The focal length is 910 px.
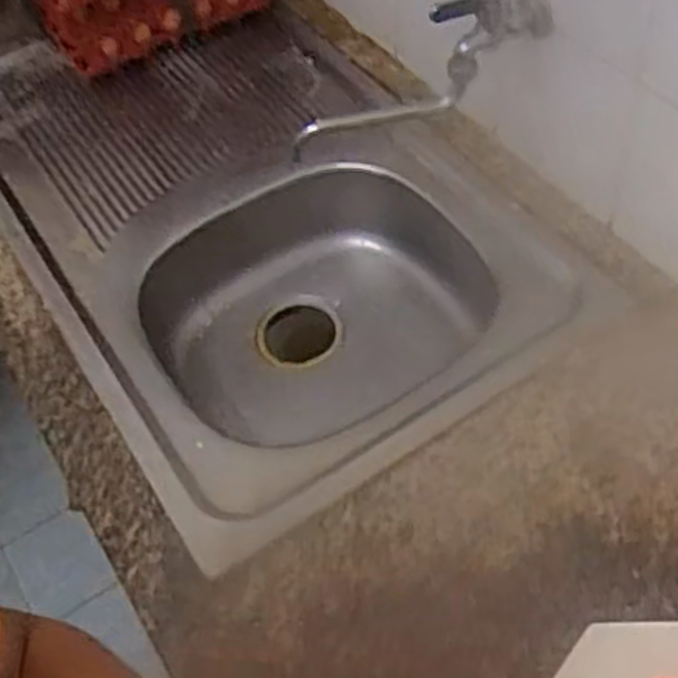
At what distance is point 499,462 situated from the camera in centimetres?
84.0

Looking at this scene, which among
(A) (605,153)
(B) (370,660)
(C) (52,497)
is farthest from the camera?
(C) (52,497)

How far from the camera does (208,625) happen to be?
772 millimetres

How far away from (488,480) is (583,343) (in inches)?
7.18

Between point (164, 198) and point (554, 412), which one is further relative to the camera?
point (164, 198)

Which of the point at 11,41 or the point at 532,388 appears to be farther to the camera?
the point at 11,41

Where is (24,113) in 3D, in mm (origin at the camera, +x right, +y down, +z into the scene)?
(-436, -313, 1266)

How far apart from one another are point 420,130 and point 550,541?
1.834 ft

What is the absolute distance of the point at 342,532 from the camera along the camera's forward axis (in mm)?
813

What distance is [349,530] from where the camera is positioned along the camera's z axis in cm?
81.3

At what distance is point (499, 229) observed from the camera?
1.02m

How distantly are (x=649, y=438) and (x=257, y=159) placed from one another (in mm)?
609

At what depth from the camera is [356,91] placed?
123.3cm

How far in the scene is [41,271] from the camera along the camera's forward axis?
1057 millimetres

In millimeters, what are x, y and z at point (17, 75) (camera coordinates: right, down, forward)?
(-455, -374, 1295)

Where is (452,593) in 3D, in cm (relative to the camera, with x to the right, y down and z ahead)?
(9.6, 21.3, 77.2)

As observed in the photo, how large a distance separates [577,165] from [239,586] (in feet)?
1.87

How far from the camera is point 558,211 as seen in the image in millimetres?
1003

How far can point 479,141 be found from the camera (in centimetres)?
108.6

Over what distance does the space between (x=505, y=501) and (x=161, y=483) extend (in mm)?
320

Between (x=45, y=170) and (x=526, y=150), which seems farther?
(x=45, y=170)

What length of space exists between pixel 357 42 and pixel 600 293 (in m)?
0.54

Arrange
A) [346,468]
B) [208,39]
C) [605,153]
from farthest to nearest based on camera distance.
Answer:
[208,39] → [605,153] → [346,468]
